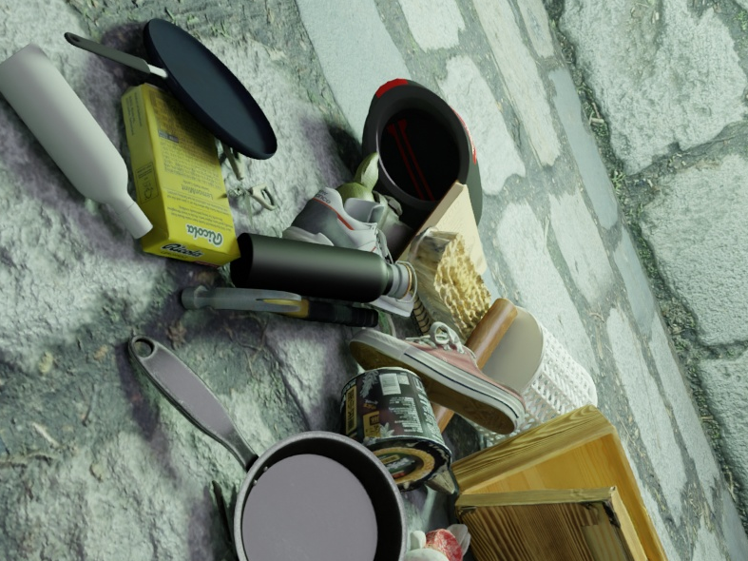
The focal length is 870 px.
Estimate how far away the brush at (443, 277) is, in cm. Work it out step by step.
Edge pixels: (462, 236), (462, 340)
Physical span across the view: about 14.5 cm
Span in pixels = 340 - 236 = 104 px
Distance from the camera = focal length * physical span / span in pixels = 870 * 14.5 / 104 = 121.3 cm
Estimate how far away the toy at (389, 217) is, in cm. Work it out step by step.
Edge pixels: (358, 165), (398, 256)
Physical span across the view: about 13.7 cm
Span in pixels = sqrt((398 - 358)^2 + (256 - 165)^2) = 99 px
Distance from the camera = focal length * physical span / span in pixels = 870 * 13.7 / 99 = 120.4 cm
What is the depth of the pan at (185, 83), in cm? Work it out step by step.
Edge pixels: (68, 32), (265, 159)
Physical span across the view: about 24.4 cm
Span in pixels = sqrt((265 - 68)^2 + (159 - 32)^2) = 234 px
Distance from the camera = focal length * physical span / span in pixels = 870 * 24.4 / 234 = 90.7 cm
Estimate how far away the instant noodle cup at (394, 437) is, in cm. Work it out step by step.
Edge pixels: (366, 370), (415, 489)
Physical span across the view: about 15.4 cm
Span in pixels = sqrt((415 - 366)^2 + (489 - 370)^2) = 129 px
Distance from the camera = focal length * physical span / span in pixels = 870 * 15.4 / 129 = 103.9 cm
